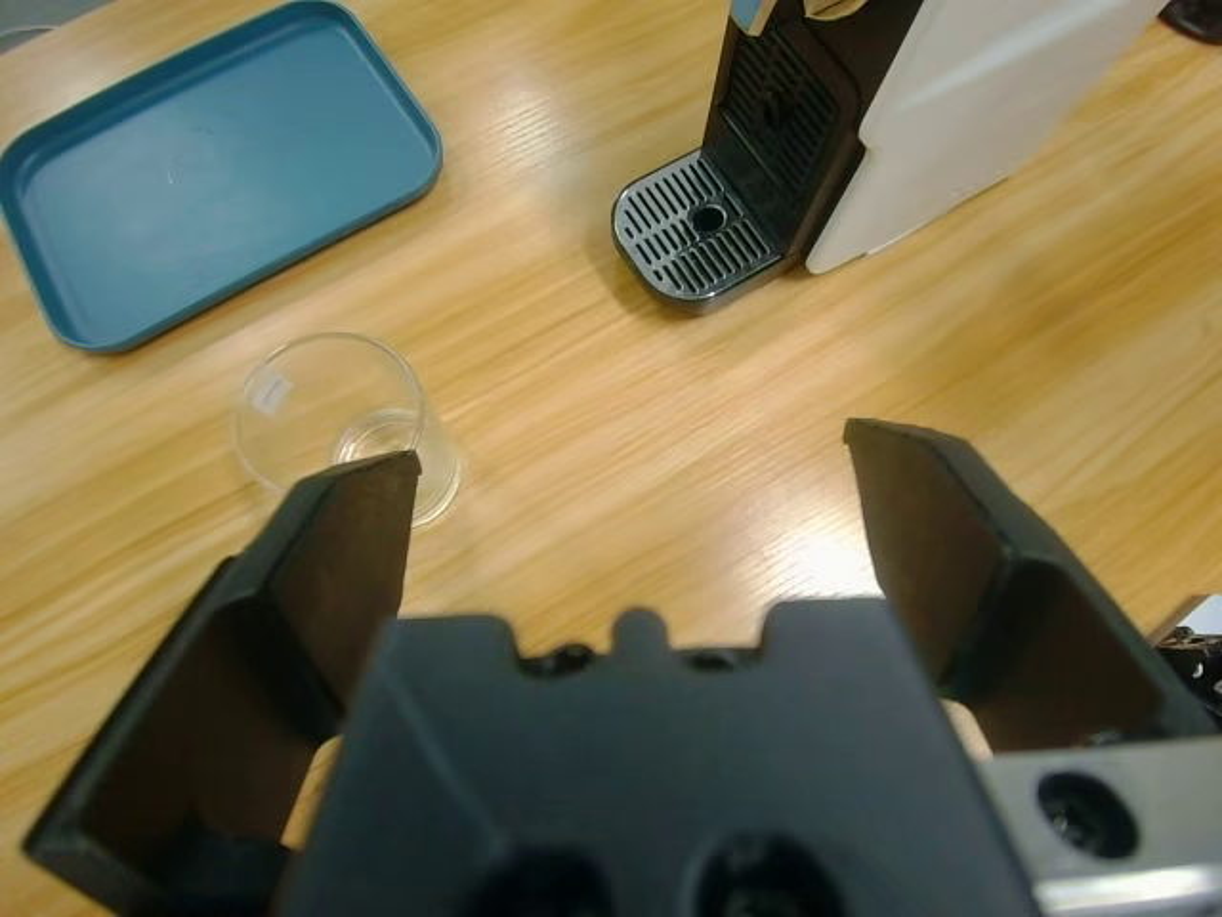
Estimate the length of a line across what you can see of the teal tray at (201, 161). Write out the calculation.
True size ~ 24.2 cm
Opposite edges: (25, 268), (395, 74)
Size in the image = sqrt((395 - 25)**2 + (268 - 74)**2) = 418 px
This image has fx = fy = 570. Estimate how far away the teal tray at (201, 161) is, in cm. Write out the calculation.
Distance = focal length * true size / size in the image = 570 * 24.2 / 418 = 33.0 cm
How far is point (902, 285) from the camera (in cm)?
34.5
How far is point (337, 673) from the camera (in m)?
0.085
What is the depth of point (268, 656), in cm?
7.5
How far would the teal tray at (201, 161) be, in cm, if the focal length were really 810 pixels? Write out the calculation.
Distance = focal length * true size / size in the image = 810 * 24.2 / 418 = 46.9 cm
